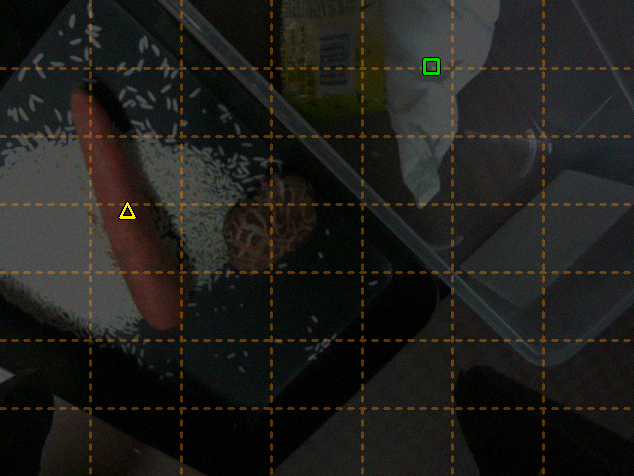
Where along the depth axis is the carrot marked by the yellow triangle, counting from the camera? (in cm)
22.0cm.
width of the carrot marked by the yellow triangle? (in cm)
2.4cm.
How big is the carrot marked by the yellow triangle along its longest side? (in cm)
13.3cm.
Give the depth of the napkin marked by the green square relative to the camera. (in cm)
22.5cm.
